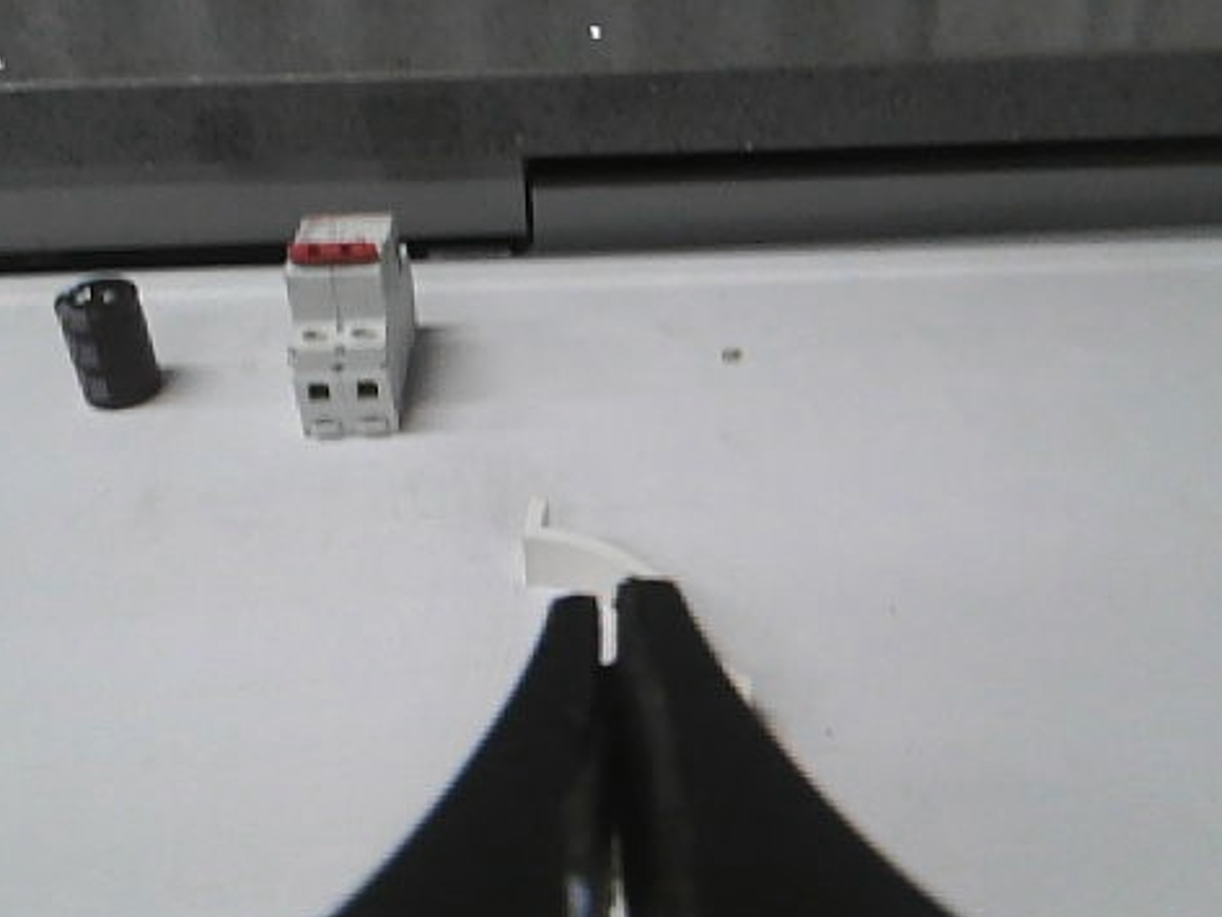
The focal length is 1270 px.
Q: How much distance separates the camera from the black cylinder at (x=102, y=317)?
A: It's 18.8 in away.
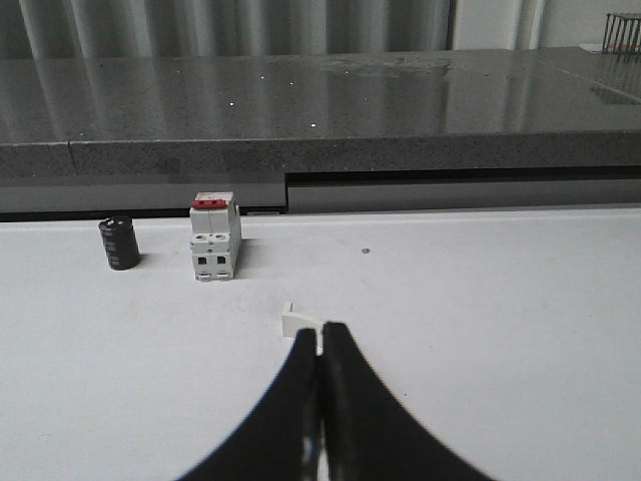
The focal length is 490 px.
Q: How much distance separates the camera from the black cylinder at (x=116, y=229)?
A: It's 18.4 in away.
